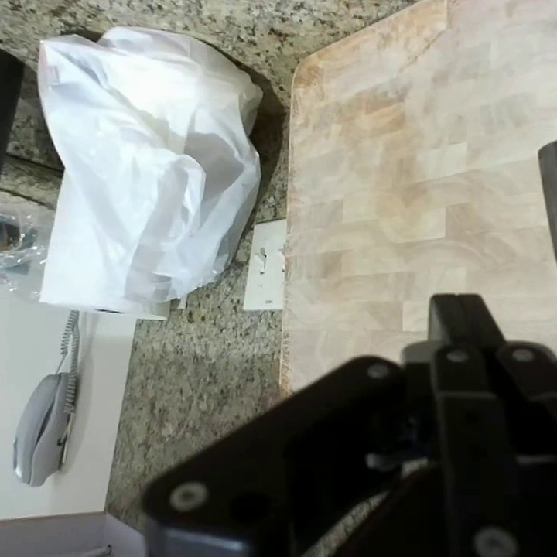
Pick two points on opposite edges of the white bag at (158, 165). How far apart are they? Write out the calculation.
Physical size ≈ 21.0 cm
Opposite edges: (64, 167), (258, 164)
Size in pixels = √((258 - 64)² + (167 - 164)²) = 194 px
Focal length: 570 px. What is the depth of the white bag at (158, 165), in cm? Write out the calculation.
Distance from the camera = focal length · physical size / size in pixels = 570 · 21.0 / 194 = 61.7 cm
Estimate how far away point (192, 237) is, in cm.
64.6
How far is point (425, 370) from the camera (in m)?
0.13
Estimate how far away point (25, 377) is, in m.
1.29
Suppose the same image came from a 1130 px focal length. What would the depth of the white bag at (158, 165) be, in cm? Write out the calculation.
Distance from the camera = focal length · physical size / size in pixels = 1130 · 21.0 / 194 = 122.3 cm
